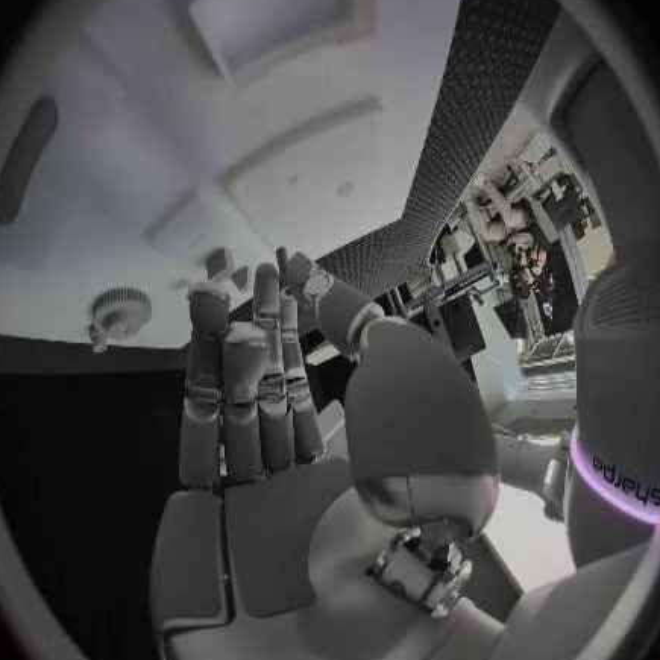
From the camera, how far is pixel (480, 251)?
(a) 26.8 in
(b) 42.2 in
b
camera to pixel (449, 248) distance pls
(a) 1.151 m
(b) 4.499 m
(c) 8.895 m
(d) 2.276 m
a
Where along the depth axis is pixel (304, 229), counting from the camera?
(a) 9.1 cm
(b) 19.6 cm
b
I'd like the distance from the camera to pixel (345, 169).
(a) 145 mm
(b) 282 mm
a
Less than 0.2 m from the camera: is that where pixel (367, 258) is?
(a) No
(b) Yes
a
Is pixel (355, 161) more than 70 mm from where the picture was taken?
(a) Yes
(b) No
a
